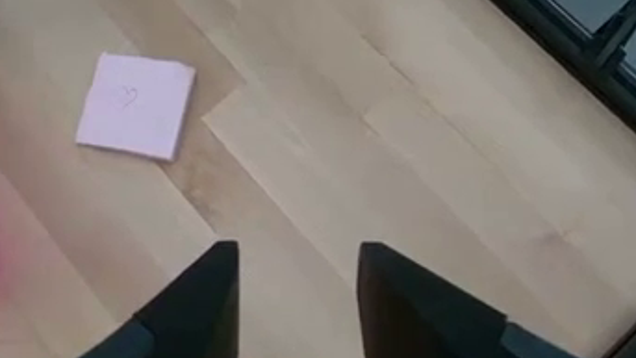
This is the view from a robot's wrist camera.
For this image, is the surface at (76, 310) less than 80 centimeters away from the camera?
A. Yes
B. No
A
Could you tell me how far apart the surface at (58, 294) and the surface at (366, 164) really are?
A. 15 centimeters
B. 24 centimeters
B
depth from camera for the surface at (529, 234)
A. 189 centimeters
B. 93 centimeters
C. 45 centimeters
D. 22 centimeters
C
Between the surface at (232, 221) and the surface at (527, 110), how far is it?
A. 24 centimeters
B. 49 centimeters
A
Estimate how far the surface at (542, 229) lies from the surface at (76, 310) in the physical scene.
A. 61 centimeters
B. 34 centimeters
B
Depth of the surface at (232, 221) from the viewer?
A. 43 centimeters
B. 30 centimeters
A
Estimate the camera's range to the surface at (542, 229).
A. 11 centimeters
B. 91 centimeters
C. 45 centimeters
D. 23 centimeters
C
